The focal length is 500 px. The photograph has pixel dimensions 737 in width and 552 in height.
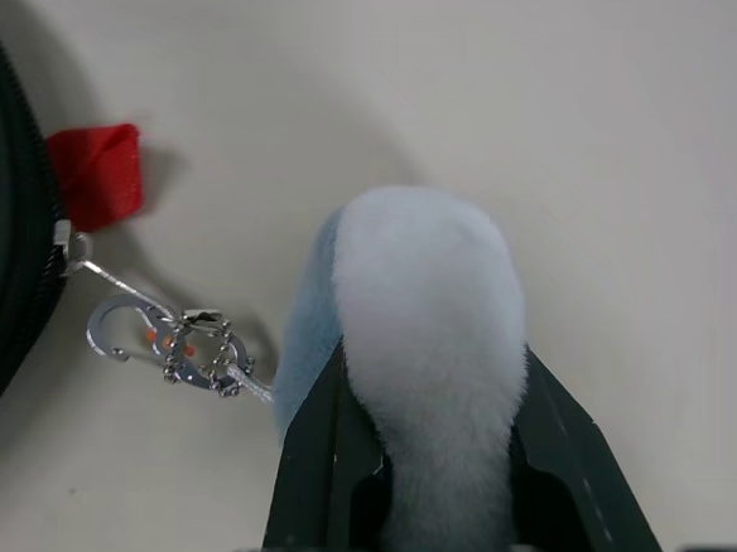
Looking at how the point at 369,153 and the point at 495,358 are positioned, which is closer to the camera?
the point at 495,358

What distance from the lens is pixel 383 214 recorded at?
0.253 ft

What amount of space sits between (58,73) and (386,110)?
91 mm

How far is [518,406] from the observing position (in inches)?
2.65

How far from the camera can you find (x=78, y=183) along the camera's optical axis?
122 mm

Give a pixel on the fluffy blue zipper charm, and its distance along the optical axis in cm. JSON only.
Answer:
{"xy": [425, 324], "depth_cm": 6.8}

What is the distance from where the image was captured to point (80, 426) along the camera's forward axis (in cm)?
10.9

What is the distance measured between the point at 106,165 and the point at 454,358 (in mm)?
105

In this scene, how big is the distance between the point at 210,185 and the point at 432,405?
96 mm

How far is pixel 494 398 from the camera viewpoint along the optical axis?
0.066 m

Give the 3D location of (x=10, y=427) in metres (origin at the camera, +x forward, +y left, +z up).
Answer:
(0.106, 0.078, -0.033)

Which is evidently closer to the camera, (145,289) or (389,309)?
(389,309)

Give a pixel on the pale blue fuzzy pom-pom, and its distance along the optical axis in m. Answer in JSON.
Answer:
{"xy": [425, 298], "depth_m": 0.070}

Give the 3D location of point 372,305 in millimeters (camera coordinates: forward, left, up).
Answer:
(72, -1, -4)

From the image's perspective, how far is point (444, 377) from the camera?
0.066 m

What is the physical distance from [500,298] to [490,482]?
25mm

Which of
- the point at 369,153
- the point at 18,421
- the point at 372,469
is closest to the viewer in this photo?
the point at 372,469

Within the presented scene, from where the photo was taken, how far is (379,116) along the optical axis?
0.516 feet

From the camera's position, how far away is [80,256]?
4.61 inches
